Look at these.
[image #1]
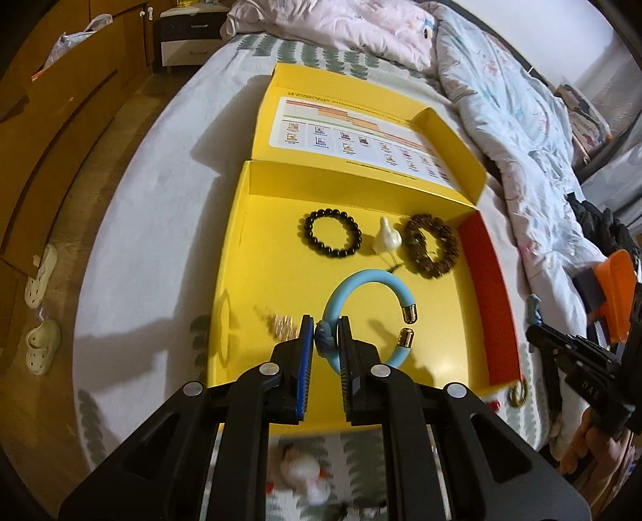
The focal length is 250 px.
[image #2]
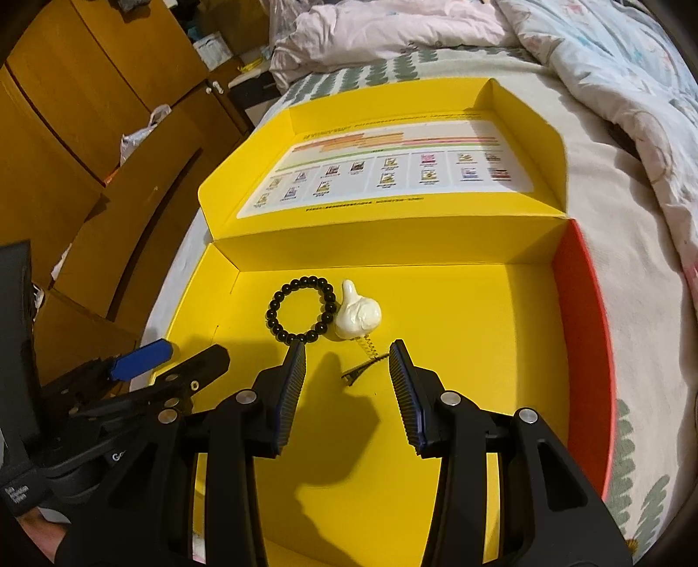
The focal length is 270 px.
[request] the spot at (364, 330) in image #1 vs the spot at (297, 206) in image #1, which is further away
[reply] The spot at (297, 206) in image #1 is further away.
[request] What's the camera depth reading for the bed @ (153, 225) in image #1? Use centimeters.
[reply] I'd estimate 23.1 cm.
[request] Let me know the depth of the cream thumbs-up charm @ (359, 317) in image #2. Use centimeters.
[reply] Estimated at 17.6 cm.
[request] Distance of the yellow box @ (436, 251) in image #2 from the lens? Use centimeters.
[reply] 20.3 cm or so.
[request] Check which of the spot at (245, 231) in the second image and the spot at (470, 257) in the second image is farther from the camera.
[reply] Farther: the spot at (245, 231) in the second image
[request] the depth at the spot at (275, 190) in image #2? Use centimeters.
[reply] About 27.7 cm from the camera.
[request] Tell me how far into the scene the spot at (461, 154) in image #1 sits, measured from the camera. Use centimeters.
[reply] I'd say 34.2 cm.
